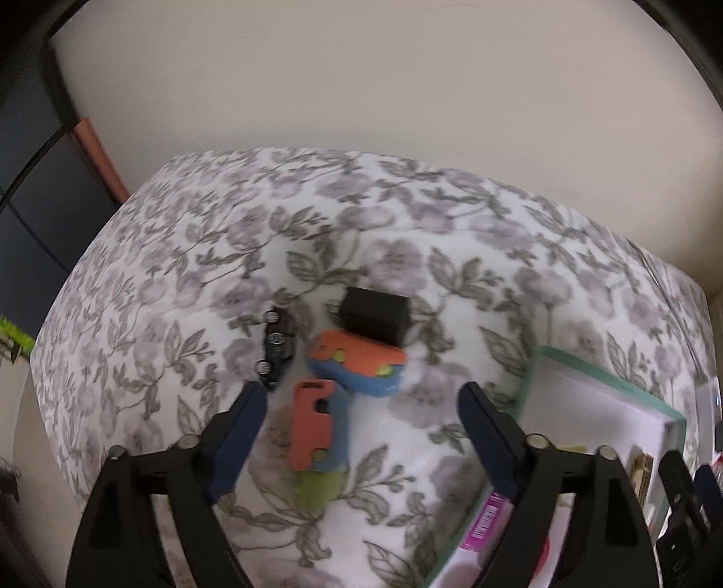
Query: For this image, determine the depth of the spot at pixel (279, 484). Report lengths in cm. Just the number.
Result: 18.2
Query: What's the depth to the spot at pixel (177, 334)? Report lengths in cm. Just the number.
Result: 26.1
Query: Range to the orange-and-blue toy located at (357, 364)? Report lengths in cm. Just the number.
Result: 20.6
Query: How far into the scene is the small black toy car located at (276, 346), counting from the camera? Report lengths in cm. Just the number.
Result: 21.1
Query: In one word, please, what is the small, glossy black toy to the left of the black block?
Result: Car
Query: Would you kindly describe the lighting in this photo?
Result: Soft and rather dim, with darkened corners
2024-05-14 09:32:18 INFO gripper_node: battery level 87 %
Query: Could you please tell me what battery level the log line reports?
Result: The log line reports a battery level of 87 %.
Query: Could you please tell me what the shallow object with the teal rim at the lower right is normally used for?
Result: It is normally used for holding and organising small items.
